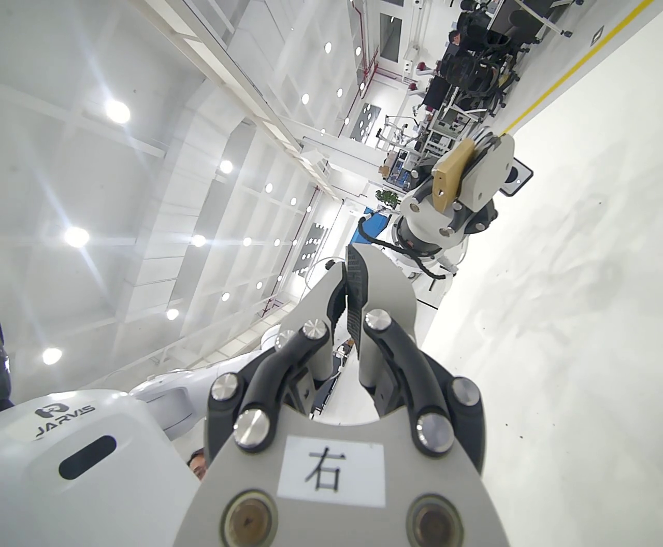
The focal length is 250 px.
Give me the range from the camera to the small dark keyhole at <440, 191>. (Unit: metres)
about 0.180 m

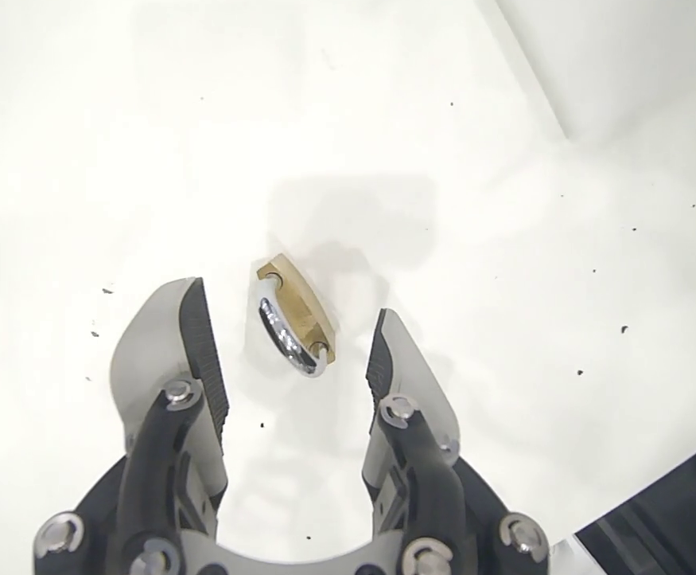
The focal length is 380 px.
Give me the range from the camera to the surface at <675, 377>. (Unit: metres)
about 0.186 m

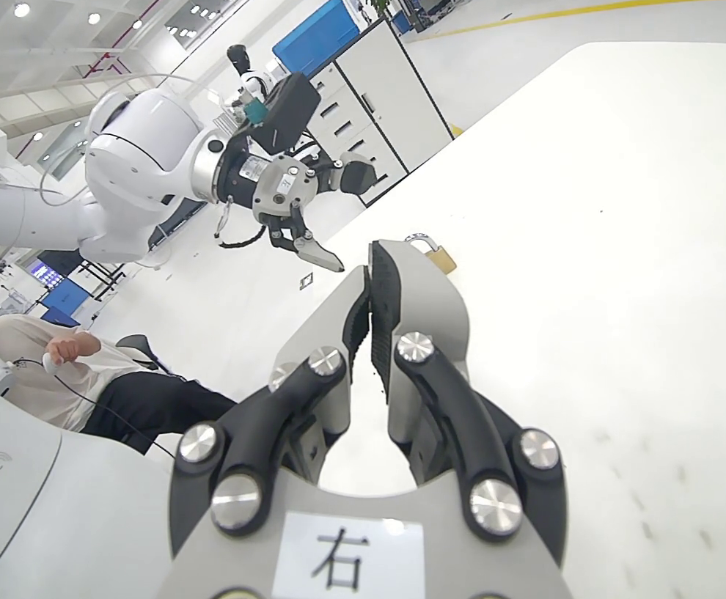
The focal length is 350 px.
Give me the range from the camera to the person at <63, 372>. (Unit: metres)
about 1.059 m

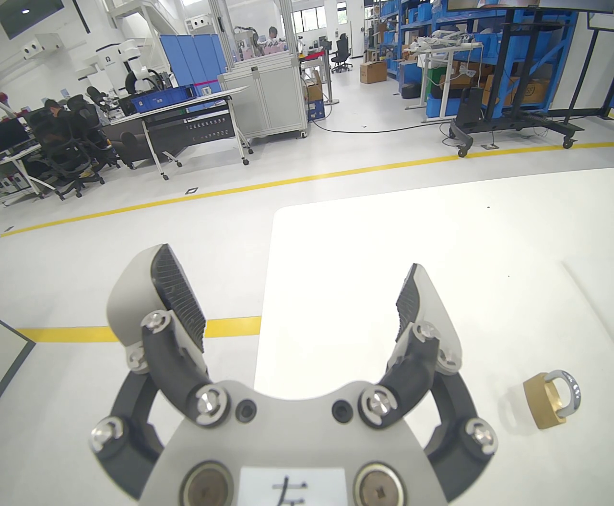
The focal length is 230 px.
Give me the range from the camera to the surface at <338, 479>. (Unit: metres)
about 0.046 m

